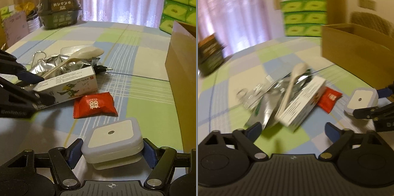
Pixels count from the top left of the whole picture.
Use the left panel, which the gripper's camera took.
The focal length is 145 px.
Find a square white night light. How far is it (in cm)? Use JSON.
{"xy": [112, 140], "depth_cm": 11.7}
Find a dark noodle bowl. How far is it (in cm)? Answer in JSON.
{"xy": [60, 9], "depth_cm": 49.5}
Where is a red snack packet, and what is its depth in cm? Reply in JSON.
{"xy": [94, 105], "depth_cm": 22.2}
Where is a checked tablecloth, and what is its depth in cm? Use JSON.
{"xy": [131, 36], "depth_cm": 49.3}
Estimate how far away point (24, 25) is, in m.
1.049
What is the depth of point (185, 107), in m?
0.200
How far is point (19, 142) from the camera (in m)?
0.185
